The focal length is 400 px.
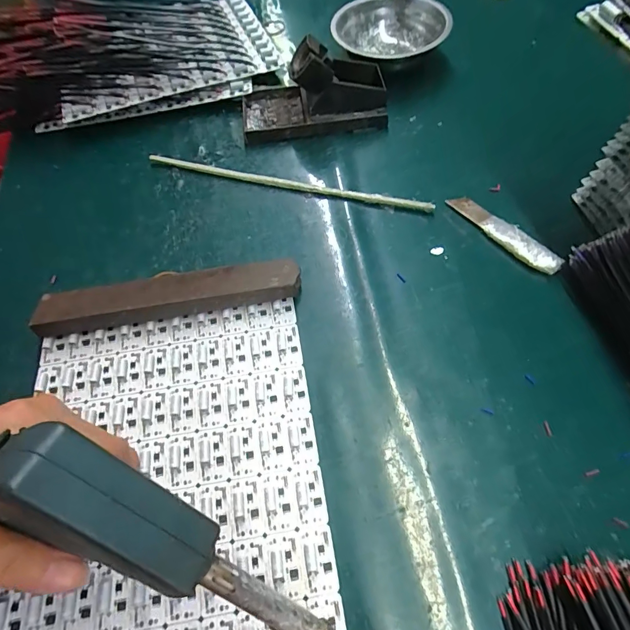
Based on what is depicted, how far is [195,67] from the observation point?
426mm

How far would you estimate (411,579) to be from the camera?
0.231 metres

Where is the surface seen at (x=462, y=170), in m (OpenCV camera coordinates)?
(0.140, -0.137, 0.378)

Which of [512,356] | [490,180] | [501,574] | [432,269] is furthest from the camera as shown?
[490,180]

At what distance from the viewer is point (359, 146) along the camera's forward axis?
1.328 feet

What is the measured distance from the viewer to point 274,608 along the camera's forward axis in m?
0.176

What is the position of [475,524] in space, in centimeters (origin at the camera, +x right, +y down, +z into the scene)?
(9.8, 12.7, 24.2)

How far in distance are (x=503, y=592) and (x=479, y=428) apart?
91 mm

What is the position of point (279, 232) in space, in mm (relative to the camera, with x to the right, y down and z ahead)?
(-31, -73, 353)

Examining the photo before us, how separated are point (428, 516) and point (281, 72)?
1.523 ft

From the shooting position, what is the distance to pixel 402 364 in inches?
11.43

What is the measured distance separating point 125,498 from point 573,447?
0.263 m

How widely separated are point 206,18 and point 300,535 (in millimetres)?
566

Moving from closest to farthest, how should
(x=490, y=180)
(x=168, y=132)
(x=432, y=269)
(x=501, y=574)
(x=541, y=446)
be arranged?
(x=501, y=574) < (x=541, y=446) < (x=432, y=269) < (x=490, y=180) < (x=168, y=132)

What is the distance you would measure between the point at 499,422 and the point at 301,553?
6.02 inches

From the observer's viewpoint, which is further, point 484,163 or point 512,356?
point 484,163

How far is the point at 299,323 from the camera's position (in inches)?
12.32

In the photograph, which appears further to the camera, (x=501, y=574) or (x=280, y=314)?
(x=280, y=314)

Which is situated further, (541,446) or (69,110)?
(69,110)

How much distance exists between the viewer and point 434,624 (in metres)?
0.221

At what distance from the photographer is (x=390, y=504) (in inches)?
9.86

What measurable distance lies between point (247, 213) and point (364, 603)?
307 millimetres

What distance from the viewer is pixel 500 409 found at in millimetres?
273
